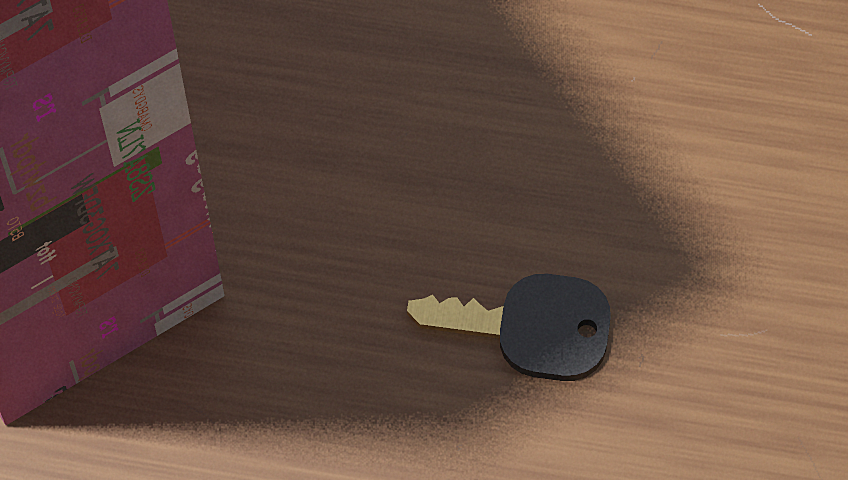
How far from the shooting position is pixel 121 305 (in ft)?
1.81

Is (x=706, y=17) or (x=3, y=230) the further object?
(x=706, y=17)

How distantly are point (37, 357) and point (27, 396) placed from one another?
15mm

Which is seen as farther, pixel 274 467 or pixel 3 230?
pixel 274 467

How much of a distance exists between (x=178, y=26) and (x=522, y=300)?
9.9 centimetres

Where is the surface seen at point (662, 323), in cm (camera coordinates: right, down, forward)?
(4.9, 1.7, 57.3)

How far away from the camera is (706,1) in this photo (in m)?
0.60

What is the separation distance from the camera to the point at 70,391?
569mm

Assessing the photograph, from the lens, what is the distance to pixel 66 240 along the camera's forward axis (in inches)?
20.31

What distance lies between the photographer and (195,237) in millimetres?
546

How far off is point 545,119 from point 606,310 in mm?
47

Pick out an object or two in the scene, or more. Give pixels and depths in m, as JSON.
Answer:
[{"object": "key", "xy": [532, 324], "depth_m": 0.570}]

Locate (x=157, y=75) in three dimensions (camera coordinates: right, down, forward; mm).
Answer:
(-46, -28, 486)

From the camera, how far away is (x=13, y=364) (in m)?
0.55

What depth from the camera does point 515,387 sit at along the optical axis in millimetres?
568

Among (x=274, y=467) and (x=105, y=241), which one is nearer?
(x=105, y=241)

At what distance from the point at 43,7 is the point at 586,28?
7.22 inches

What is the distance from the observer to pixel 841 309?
0.57m
